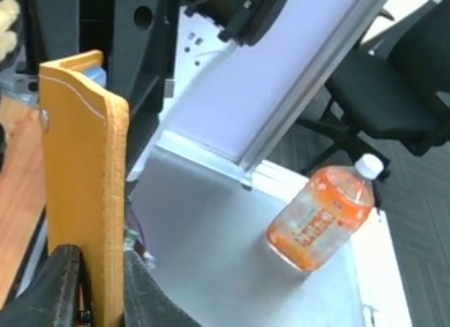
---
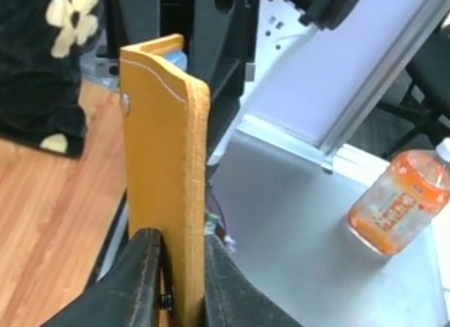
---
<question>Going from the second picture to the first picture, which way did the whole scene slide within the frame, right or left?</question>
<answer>Left</answer>
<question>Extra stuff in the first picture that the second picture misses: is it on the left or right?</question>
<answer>Right</answer>
